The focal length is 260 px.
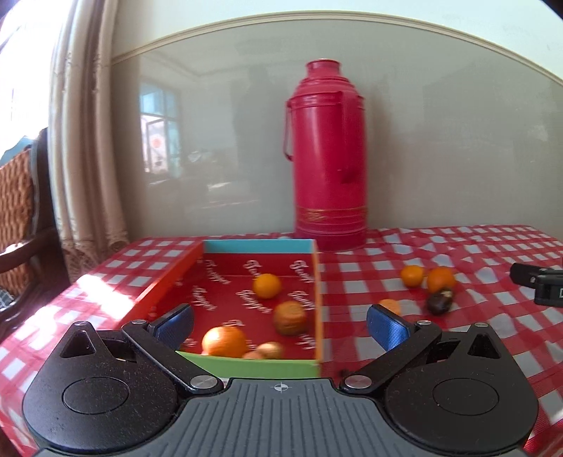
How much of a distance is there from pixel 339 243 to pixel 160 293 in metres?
0.322

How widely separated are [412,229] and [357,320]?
1.225 ft

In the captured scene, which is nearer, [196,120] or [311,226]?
[311,226]

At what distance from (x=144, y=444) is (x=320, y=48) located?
0.687 meters

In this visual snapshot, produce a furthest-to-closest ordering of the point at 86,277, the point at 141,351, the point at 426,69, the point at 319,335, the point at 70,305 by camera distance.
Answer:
the point at 426,69
the point at 86,277
the point at 70,305
the point at 319,335
the point at 141,351

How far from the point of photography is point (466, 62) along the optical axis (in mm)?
444

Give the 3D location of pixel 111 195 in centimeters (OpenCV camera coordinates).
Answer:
(-44.3, -12.3, 57.5)

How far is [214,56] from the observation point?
0.515m

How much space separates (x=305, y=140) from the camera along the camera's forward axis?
0.437 meters

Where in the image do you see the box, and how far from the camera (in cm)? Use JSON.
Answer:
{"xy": [246, 366], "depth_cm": 15.2}

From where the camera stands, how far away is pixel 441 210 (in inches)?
22.99

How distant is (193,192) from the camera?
628 mm

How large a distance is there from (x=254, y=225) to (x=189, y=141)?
0.883ft

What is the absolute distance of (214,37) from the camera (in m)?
0.497

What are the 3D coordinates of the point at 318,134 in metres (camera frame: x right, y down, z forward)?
(0.063, -0.185, 0.419)

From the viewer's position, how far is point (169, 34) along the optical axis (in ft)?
1.616

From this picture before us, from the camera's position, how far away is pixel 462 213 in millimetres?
579

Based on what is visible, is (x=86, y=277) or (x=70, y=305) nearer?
(x=70, y=305)
